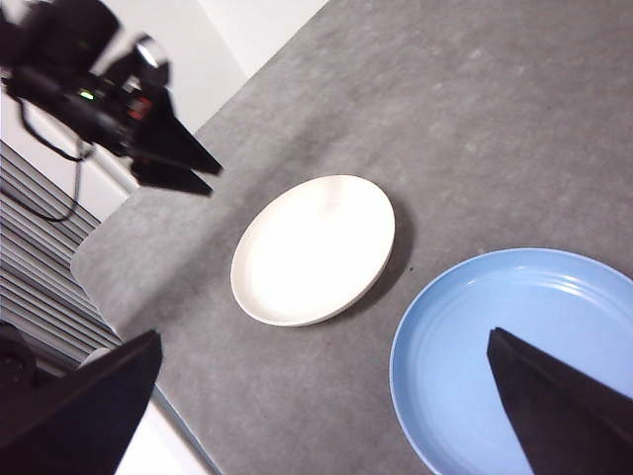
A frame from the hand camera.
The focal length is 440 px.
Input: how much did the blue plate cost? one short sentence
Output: Can't tell the blue plate's price from a photo.
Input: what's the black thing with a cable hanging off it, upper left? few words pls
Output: a robot arm with a gripper
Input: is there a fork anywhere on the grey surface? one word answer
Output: No
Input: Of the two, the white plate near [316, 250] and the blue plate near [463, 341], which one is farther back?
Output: The white plate is the more distant one.
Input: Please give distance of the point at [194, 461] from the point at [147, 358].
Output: Around 14.4 in.
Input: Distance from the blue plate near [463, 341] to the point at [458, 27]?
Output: ~19.5 in
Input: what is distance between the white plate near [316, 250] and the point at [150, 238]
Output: It's about 12.0 in.
